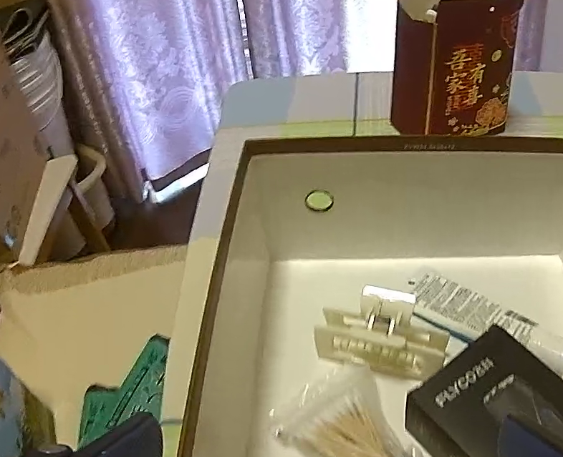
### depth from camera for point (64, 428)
Around 64 centimeters

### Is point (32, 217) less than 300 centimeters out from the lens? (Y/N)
Y

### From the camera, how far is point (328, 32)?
Around 144 centimeters

